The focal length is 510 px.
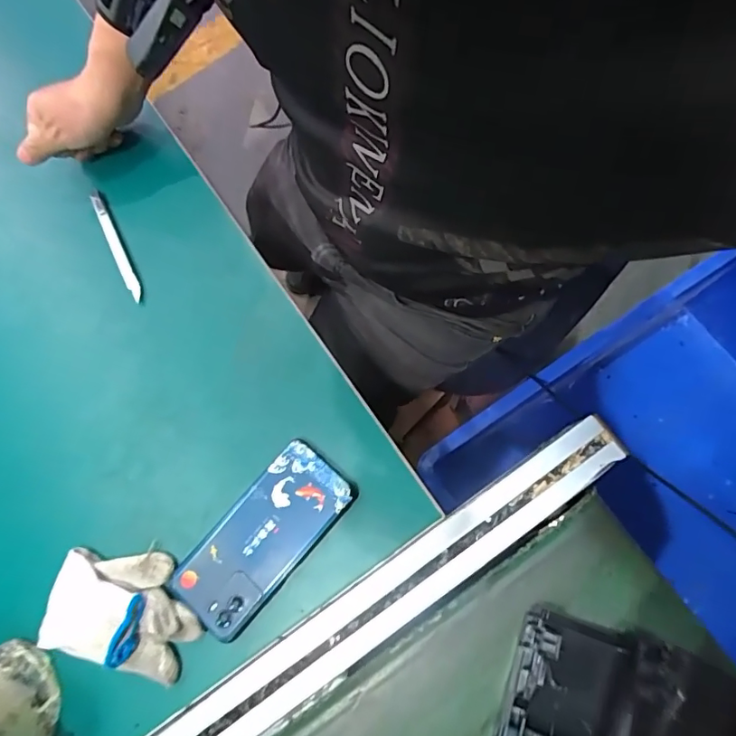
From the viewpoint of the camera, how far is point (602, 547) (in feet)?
1.245

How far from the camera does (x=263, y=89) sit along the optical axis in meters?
1.537

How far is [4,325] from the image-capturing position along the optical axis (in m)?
1.018

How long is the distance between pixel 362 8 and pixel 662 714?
38.0 cm

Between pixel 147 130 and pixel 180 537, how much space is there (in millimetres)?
446

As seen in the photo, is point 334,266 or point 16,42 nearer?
point 334,266

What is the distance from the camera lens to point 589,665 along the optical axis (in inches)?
13.34

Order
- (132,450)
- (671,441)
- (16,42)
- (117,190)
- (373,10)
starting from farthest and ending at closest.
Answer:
1. (16,42)
2. (671,441)
3. (117,190)
4. (132,450)
5. (373,10)

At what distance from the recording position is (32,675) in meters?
0.430

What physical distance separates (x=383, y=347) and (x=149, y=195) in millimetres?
302

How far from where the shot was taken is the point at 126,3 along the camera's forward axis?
0.434m

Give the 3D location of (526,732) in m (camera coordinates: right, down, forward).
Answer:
(0.100, 0.229, 0.321)

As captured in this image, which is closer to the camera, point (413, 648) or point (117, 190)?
point (413, 648)

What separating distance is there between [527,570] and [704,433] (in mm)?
656

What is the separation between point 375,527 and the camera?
1.442 feet

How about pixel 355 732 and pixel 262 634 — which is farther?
pixel 262 634

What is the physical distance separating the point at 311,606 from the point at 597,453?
263mm

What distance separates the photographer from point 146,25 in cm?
43.2

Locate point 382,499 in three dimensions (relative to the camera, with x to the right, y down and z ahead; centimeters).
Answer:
(1.2, 11.5, 44.6)

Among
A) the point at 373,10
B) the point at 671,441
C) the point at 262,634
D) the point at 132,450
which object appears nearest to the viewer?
the point at 373,10

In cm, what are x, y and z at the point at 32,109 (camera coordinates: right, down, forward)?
(-32.3, -24.8, 49.1)

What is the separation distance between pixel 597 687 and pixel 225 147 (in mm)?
1579

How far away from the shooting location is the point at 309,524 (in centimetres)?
43.3
